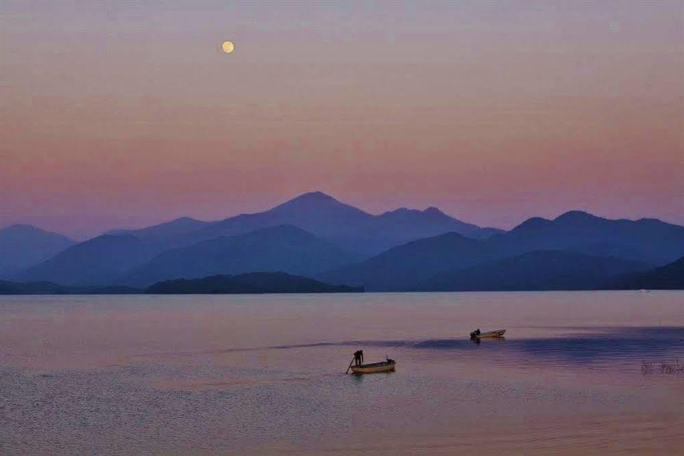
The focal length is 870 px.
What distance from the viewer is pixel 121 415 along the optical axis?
5831 centimetres

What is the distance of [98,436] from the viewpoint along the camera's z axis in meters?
50.8

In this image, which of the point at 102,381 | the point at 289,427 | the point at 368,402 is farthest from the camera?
the point at 102,381

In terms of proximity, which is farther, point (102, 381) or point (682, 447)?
point (102, 381)

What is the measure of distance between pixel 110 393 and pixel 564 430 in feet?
123

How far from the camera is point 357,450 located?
45.2 metres

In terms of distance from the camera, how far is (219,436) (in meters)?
50.0

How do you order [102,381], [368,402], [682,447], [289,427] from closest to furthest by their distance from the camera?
[682,447] < [289,427] < [368,402] < [102,381]

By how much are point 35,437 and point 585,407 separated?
3417 centimetres

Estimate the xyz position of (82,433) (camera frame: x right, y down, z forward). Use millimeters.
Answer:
(-15375, 12191, 51750)

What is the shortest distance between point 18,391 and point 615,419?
155 ft

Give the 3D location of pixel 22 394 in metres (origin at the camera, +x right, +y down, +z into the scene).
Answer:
(-25.63, 13.31, 70.00)

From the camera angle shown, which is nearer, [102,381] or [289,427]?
[289,427]

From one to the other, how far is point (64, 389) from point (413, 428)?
114ft

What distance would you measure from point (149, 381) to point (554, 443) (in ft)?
141

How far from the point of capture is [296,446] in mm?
46750

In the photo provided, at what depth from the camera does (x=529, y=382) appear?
71625mm

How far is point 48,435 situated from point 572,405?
33232 mm

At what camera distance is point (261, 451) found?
1791 inches

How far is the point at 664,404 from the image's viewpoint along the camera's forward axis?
57500mm

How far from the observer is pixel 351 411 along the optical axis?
5878 centimetres

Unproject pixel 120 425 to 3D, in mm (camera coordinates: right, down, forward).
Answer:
(-13811, 12297, 54375)

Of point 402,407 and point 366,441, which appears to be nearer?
point 366,441
